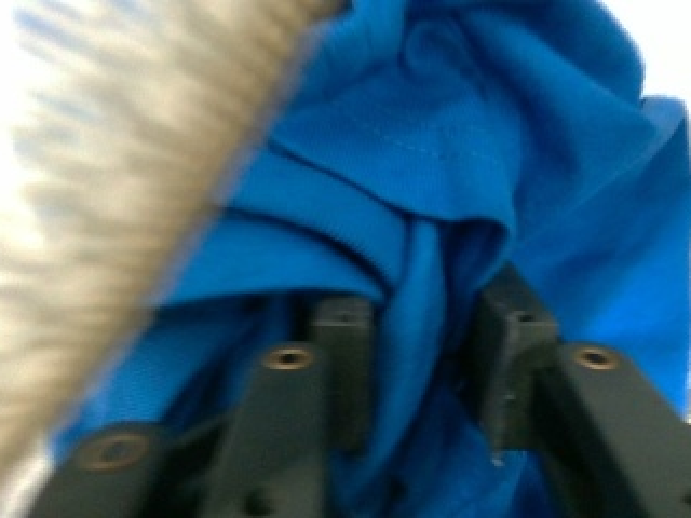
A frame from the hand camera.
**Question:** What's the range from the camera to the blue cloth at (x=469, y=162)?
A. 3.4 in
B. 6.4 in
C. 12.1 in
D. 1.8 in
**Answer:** A. 3.4 in

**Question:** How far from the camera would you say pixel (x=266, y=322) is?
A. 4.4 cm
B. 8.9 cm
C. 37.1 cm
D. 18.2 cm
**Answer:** B. 8.9 cm

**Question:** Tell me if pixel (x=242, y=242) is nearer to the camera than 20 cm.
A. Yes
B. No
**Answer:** A. Yes

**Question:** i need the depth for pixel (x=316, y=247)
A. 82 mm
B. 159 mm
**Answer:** A. 82 mm

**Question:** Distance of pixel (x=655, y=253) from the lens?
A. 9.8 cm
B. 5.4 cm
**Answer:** A. 9.8 cm

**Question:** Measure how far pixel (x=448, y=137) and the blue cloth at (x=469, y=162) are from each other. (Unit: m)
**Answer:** 0.007 m

